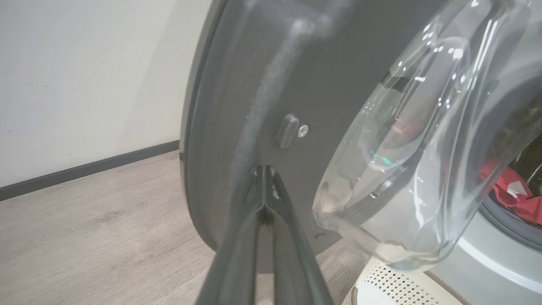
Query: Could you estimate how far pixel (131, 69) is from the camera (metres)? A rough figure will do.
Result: 0.66 metres
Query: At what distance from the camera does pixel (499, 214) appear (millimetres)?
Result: 407 millimetres
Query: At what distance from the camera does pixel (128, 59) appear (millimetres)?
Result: 638 millimetres
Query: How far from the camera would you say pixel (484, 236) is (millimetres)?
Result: 430 millimetres
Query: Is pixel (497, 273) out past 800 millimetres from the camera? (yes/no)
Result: no
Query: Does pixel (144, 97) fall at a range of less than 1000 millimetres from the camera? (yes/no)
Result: yes
